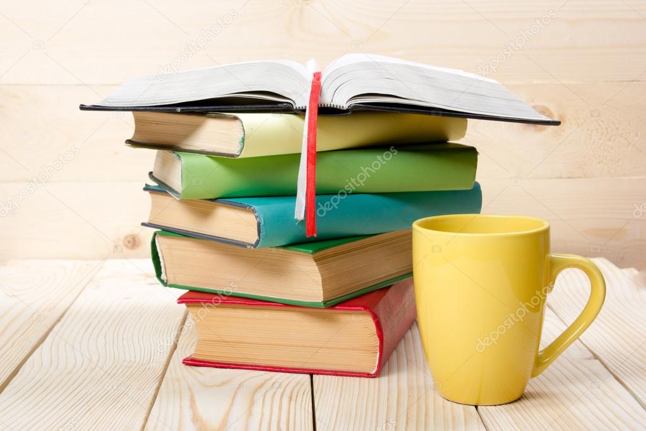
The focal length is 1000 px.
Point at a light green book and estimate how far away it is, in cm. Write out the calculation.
Position in the image: (329, 171)
Endpoints: (150, 176), (476, 163)
Apparent size = sqrt((476 - 150)**2 + (176 - 163)**2) = 326 px
True size ~ 20.3 cm
Distance from the camera = focal length * true size / apparent size = 1000 * 20.3 / 326 = 62.3 cm
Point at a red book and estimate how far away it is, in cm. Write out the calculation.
Position in the image: (302, 333)
Endpoints: (199, 335), (410, 325)
Apparent size = sqrt((410 - 199)**2 + (335 - 325)**2) = 211 px
True size ~ 13.1 cm
Distance from the camera = focal length * true size / apparent size = 1000 * 13.1 / 211 = 62.1 cm
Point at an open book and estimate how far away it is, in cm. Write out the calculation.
Position in the image: (336, 89)
Endpoints: (81, 105), (559, 121)
Apparent size = sqrt((559 - 81)**2 + (121 - 105)**2) = 478 px
True size ~ 28.7 cm
Distance from the camera = focal length * true size / apparent size = 1000 * 28.7 / 478 = 60.0 cm
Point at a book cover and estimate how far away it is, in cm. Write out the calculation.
Position in the image: (338, 213)
Endpoints: (142, 224), (480, 203)
Apparent size = sqrt((480 - 142)**2 + (224 - 203)**2) = 339 px
True size ~ 21.1 cm
Distance from the camera = focal length * true size / apparent size = 1000 * 21.1 / 339 = 62.2 cm
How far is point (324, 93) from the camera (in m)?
0.597
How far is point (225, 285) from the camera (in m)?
0.631
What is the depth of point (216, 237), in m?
0.613
